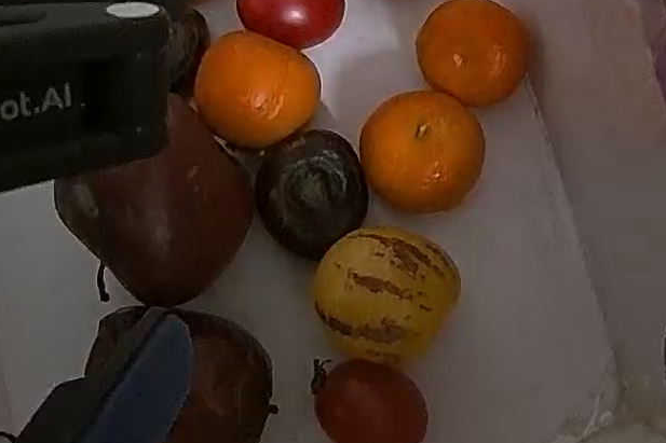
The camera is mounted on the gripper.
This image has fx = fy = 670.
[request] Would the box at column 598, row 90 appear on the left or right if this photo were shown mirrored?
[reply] left
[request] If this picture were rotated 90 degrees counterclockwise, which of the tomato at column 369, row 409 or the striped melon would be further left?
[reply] the striped melon
